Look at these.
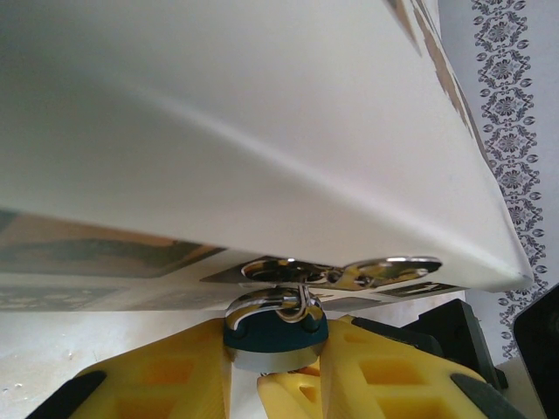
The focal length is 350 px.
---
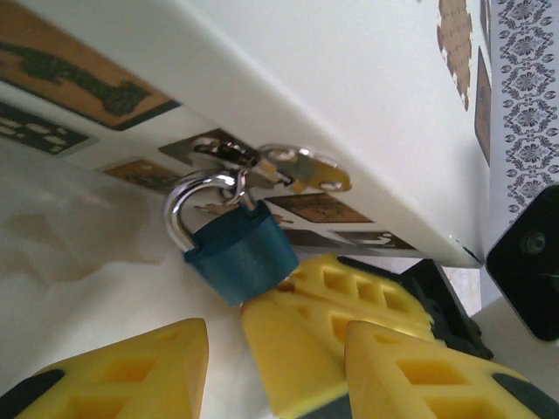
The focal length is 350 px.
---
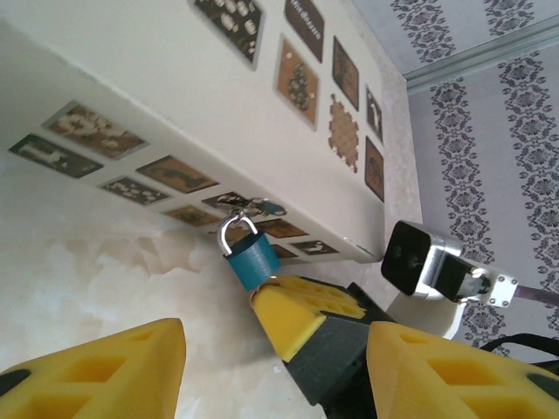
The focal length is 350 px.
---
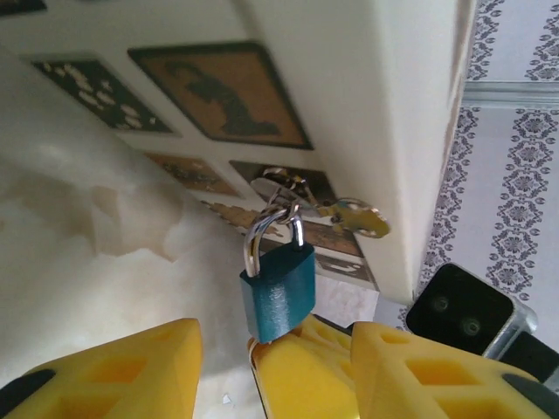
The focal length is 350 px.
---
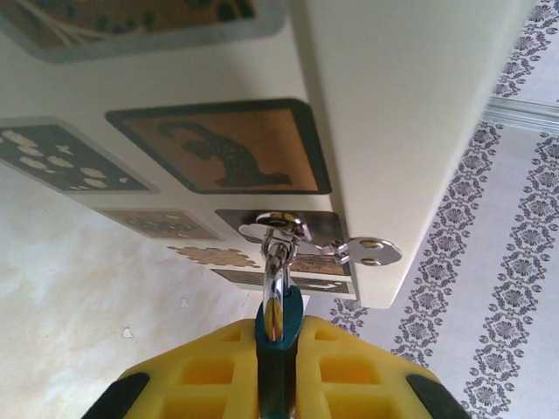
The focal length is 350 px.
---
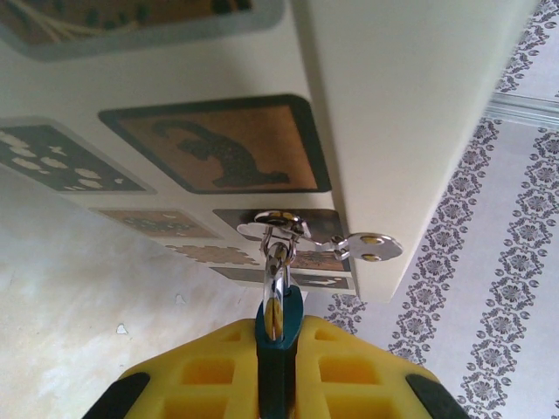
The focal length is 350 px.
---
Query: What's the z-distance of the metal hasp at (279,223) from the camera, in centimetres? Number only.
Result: 8.1
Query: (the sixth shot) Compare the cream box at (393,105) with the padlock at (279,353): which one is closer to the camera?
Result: cream box
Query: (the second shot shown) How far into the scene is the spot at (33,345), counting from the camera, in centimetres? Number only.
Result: 9.1
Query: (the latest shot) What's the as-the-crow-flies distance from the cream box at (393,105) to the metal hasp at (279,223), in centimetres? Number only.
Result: 4.4
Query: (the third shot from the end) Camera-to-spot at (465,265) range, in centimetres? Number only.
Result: 64.6
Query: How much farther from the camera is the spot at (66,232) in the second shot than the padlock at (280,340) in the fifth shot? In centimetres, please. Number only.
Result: 2.5
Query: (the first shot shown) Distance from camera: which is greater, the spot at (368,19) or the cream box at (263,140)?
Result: spot at (368,19)
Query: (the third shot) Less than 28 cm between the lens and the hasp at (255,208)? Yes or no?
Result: yes
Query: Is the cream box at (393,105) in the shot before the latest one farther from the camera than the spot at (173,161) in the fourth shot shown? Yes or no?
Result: no
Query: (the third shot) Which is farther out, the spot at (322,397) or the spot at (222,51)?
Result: spot at (322,397)
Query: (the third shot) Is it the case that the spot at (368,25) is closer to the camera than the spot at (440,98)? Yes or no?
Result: yes
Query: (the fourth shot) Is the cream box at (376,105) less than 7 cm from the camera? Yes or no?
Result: yes
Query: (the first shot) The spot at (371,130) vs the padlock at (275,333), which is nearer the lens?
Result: spot at (371,130)
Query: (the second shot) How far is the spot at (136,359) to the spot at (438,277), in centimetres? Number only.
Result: 13.2
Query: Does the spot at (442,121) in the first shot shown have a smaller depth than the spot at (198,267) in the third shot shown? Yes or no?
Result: yes
